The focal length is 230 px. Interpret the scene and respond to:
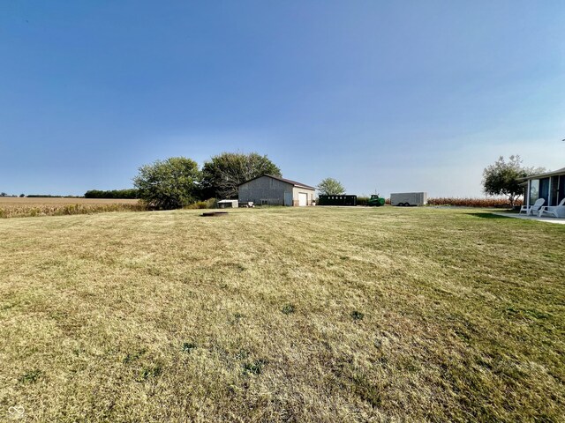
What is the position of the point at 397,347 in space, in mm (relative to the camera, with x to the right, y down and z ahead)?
(1099, 1302, 2189)

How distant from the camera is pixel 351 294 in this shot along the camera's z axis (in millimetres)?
3232

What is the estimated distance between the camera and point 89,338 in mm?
2316

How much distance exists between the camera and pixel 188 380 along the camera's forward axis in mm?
1840

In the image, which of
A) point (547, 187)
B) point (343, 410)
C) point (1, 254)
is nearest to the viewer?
point (343, 410)

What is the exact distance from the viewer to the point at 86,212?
17.9m

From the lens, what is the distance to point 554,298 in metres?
3.00

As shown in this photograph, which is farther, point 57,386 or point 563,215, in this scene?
point 563,215

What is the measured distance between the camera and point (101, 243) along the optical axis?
6148 mm

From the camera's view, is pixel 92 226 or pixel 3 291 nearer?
pixel 3 291

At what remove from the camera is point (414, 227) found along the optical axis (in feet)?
28.5

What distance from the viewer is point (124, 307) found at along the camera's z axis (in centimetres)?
291

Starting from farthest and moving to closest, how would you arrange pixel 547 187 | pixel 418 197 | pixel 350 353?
1. pixel 418 197
2. pixel 547 187
3. pixel 350 353

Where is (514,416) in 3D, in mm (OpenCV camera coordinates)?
(1522, 1348, 1507)

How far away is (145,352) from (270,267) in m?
2.46

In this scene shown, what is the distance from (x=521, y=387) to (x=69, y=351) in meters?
3.80

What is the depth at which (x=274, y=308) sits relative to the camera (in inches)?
114

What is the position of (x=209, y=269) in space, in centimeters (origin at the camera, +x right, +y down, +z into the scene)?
(-135, 108, 427)

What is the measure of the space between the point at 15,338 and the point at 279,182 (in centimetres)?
2812

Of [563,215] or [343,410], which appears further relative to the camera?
[563,215]

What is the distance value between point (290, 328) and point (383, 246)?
4118 millimetres

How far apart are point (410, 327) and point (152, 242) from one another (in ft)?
20.4

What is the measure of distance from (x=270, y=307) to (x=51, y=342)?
7.26 feet
